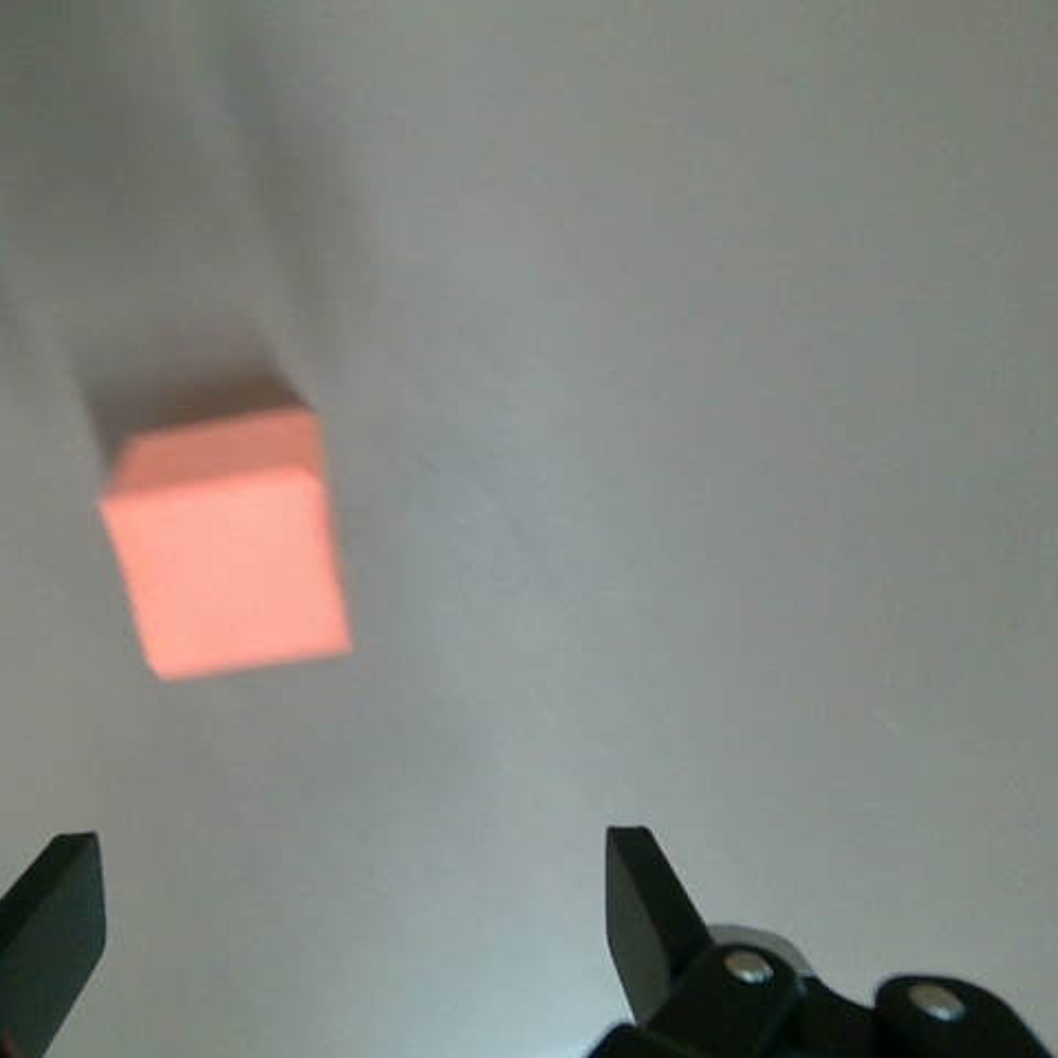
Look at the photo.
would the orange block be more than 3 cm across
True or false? True.
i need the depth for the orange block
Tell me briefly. The orange block is at a depth of 23.3 cm.
